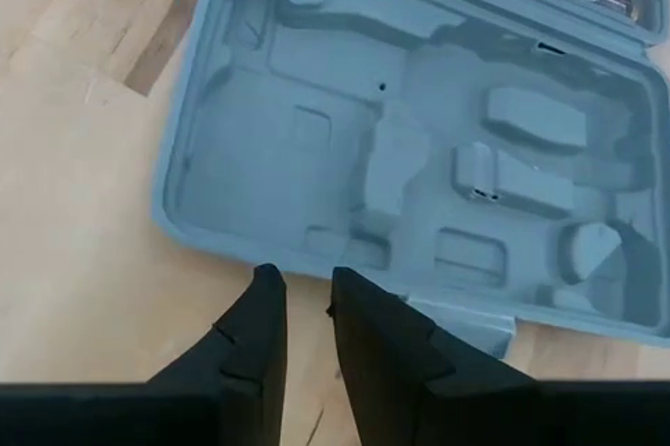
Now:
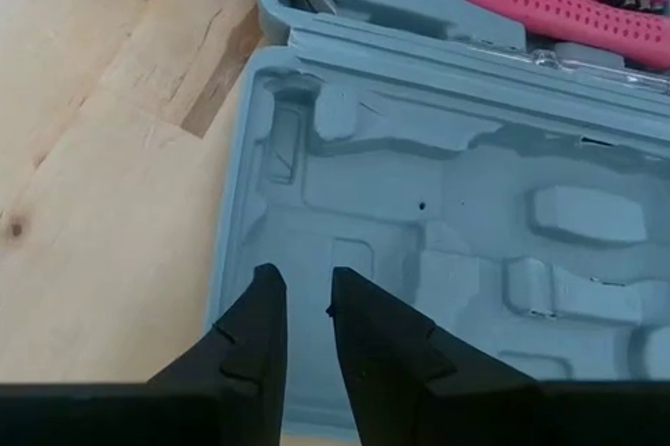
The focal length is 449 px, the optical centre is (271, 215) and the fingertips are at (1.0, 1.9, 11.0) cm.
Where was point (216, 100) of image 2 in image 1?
[162, 55]
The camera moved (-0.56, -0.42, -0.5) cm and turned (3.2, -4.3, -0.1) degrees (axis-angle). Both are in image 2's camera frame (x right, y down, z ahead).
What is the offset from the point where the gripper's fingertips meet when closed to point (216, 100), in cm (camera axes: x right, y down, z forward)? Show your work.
In image 1: (162, 55)
Lens distortion: small
With the camera's turn undone = (162, 55) rotated by (-3.2, 4.3, 0.1) degrees = (199, 85)
Disparity in x = 199 − 216 = -17 px
Pixels from centre = 199 − 271 = -72 px
Depth = (focal length × move right − pixels from centre × move ahead) / disparity = (449 × (-0.56) − (-72) × (-0.5)) / (-17) = (-251.44 − 36) / (-17) = -287.44 / (-17) = 16.9 cm
Right of the camera = (x − centre x) × depth / focal length = (216 − 271) × 16.9 / 449 = -2.1 cm
Down from the camera = (y − centre y) × depth / focal length = (100 − 215) × 16.9 / 449 = -4.3 cm
From the fingertips = (right, down, depth) − fingertips = (-2.1, -4.3, 16.9) − (1.0, 1.9, 11.0) = (-3.1, -6.2, 5.9) cm
Would closing now pinch that exact spot? no
